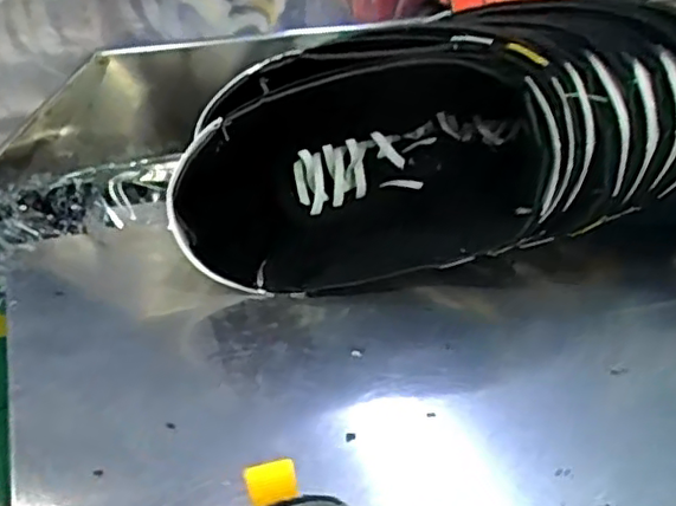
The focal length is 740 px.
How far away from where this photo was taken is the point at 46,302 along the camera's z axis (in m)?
0.457

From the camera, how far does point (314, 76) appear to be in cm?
42.2

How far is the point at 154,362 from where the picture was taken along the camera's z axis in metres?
0.420

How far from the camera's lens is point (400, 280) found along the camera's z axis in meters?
0.475

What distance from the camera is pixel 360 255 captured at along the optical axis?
483mm

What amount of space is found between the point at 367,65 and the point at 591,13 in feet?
0.540

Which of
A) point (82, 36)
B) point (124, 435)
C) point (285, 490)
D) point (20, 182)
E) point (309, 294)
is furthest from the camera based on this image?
point (82, 36)

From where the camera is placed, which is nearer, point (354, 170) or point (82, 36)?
point (354, 170)

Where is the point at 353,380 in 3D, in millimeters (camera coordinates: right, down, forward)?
(8, 70, 410)

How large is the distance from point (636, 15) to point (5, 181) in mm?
447

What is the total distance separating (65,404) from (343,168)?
0.754 feet

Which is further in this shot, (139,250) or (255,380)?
(139,250)

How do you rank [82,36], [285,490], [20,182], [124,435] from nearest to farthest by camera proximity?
[285,490]
[124,435]
[20,182]
[82,36]

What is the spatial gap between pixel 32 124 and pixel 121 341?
18.7cm

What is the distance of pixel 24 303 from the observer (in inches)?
17.86

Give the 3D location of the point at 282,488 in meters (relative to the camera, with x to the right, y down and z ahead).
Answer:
(-0.017, 0.074, 0.231)

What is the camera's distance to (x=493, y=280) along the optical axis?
1.648 ft

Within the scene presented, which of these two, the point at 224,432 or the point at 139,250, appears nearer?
the point at 224,432

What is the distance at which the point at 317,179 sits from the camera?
49.4 centimetres

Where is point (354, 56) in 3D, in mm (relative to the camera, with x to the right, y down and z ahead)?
(9, -112, 420)

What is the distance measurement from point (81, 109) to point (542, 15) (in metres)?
0.313

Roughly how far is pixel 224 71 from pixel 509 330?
279 mm

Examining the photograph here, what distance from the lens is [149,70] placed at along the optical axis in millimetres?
545
